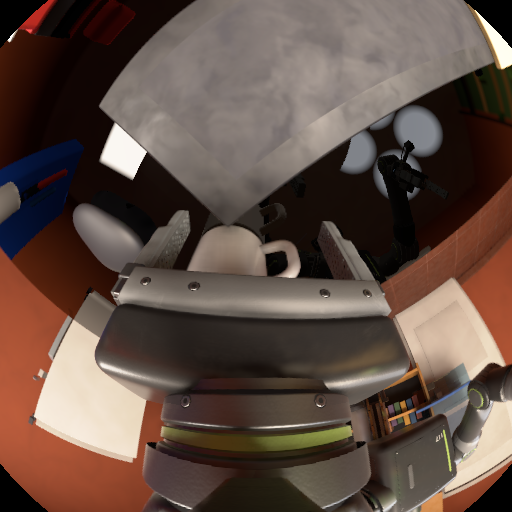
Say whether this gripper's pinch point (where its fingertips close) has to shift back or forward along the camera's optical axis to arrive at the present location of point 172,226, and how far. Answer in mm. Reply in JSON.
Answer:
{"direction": "back", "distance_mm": 33}

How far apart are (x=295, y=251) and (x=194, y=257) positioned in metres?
0.097

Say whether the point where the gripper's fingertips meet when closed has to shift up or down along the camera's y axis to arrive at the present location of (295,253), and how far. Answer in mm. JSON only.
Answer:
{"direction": "down", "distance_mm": 23}

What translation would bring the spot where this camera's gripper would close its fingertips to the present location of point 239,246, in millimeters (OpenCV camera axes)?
(-15, 17, 26)

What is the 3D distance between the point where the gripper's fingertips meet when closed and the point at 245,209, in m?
0.037

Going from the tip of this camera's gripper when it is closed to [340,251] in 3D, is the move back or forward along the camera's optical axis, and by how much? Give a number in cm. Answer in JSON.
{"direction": "back", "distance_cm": 3.8}

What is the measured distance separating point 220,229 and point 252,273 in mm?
70

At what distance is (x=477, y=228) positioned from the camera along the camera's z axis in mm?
1028

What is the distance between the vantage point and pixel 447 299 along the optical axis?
1.343 metres

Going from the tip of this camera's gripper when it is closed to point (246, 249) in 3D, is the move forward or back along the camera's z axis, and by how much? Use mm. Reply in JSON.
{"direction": "forward", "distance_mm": 28}

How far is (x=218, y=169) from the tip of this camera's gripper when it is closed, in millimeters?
63

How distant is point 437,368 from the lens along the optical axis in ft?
3.449

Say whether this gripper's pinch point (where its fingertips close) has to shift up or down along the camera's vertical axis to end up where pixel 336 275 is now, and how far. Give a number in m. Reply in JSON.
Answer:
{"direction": "down", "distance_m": 0.039}

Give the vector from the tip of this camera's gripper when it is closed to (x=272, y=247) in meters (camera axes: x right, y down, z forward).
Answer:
(0.018, 0.017, 0.045)

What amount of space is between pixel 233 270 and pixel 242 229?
0.070m

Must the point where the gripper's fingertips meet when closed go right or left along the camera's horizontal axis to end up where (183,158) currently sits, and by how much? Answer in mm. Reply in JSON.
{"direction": "left", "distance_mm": 66}

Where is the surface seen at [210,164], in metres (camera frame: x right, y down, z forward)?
(-0.041, -0.082, 0.163)

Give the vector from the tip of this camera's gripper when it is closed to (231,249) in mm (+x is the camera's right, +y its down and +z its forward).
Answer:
(-22, 20, 19)

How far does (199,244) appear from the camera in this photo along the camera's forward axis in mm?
209

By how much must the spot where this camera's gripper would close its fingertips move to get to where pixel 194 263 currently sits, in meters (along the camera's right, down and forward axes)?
(-0.056, 0.032, 0.013)
